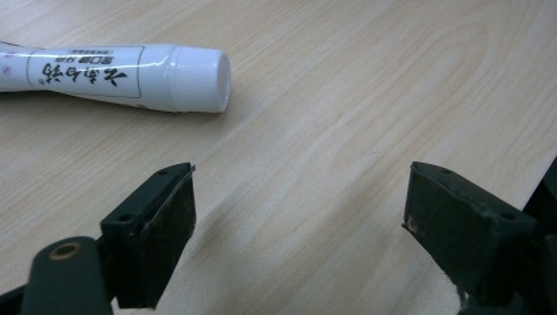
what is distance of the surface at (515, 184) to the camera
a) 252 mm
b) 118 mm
b) 118 mm
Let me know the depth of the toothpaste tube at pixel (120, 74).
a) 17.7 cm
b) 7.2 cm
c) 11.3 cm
c) 11.3 cm
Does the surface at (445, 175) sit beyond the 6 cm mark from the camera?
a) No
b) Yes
b) Yes
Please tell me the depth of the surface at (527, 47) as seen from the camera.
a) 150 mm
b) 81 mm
a) 150 mm
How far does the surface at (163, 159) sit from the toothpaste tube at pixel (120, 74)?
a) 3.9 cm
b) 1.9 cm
a) 3.9 cm
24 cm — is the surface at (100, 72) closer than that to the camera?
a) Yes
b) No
a) Yes
